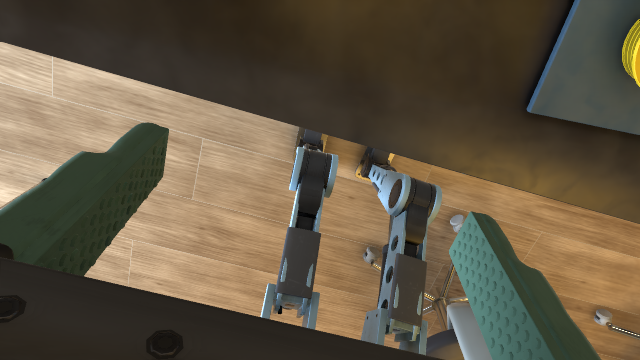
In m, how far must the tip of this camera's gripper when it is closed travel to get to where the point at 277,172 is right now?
1.231

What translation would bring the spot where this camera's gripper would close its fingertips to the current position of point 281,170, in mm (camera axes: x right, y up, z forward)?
(-126, 36, 1219)

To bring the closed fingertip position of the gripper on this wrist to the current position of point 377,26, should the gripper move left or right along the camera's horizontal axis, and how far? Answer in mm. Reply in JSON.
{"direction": "right", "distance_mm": 44}

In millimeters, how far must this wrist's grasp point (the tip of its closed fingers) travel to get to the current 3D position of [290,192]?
1261

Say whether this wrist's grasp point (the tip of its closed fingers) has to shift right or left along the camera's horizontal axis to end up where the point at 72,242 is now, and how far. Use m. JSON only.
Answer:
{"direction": "left", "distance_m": 0.053}

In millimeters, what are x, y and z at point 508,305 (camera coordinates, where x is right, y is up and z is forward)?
(53, -35, 117)

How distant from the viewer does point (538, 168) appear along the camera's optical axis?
1.187ft

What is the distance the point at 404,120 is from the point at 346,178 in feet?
3.398

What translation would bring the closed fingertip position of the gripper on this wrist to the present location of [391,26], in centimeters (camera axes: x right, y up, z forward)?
(5.4, 12.0, 15.9)

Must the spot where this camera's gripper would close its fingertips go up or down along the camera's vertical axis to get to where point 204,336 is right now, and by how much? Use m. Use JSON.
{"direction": "down", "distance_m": 0.017}

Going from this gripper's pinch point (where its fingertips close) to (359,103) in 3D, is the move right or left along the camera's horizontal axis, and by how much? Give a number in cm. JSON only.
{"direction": "right", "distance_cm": 3.3}

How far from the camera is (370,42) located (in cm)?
31.7

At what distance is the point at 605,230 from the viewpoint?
1448mm

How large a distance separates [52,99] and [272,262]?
0.892m

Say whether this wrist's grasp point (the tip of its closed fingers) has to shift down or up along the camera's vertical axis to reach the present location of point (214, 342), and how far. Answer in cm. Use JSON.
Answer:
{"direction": "down", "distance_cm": 1.8}

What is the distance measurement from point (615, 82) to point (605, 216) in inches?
53.10

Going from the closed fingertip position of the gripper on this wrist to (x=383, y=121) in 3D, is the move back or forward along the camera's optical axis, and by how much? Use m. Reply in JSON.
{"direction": "forward", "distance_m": 0.193}

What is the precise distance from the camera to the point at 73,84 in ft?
4.122

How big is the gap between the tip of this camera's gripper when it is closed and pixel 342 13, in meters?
0.202

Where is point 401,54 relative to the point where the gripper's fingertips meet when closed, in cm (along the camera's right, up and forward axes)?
(6.3, 10.2, 16.8)
